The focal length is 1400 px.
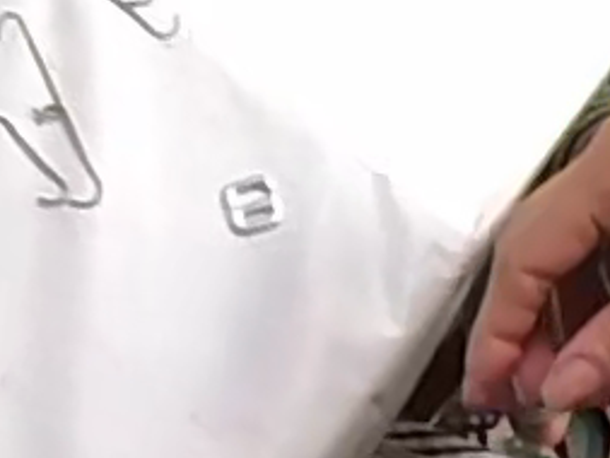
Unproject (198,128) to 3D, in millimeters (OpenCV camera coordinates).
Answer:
(-36, -34, 470)

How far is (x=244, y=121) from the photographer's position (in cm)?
47.1

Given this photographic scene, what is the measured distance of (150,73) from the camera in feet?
1.565

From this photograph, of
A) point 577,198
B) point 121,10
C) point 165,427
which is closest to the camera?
point 577,198

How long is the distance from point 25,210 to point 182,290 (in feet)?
0.194

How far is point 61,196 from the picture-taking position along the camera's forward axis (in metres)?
0.459

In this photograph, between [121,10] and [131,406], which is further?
[121,10]

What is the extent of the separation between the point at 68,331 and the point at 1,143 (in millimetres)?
71

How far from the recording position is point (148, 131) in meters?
0.469

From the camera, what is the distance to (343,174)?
1.532 ft

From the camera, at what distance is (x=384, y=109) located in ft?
1.566

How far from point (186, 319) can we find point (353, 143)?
83 millimetres

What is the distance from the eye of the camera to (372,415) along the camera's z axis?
0.446 m

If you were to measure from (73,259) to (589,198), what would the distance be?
17.8 cm

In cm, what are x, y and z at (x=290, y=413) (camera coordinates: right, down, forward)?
(-0.5, 5.7, 43.5)

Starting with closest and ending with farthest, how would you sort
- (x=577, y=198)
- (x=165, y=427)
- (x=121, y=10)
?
(x=577, y=198), (x=165, y=427), (x=121, y=10)

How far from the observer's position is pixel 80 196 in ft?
1.508

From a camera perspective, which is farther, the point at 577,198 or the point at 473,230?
the point at 473,230

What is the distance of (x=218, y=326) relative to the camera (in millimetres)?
447

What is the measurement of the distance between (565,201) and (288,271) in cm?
12.2

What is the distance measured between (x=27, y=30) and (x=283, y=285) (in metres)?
0.129

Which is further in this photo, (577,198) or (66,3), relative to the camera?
(66,3)

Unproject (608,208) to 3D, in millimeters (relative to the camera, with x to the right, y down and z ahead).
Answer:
(76, -5, 354)
